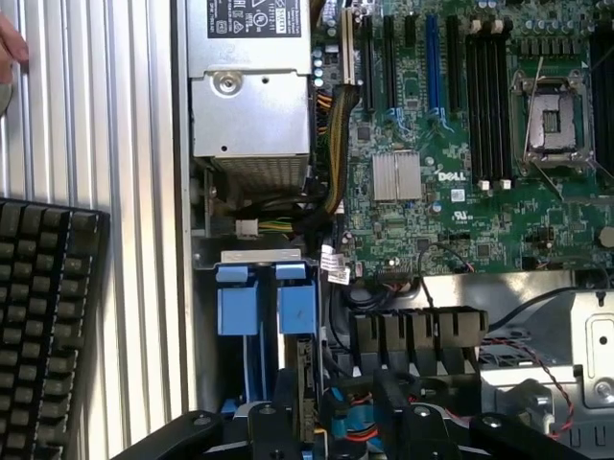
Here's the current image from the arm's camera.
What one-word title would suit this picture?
Hardware
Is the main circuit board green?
Yes, the main circuit board is green.
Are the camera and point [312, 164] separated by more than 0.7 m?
No.
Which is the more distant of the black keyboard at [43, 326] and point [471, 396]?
The black keyboard at [43, 326].
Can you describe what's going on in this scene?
An opened desktop computer lies on a ridged, silvery surface, showing a green Dell circuit board, a metal power supply and bundles of cables. Part of a black keyboard sits to the left, with a bit of a person's hand above it. Dark gripper parts reach in from the bottom edge.
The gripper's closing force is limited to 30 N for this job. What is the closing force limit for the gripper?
It's 30 N.
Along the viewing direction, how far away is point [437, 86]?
0.34 m.
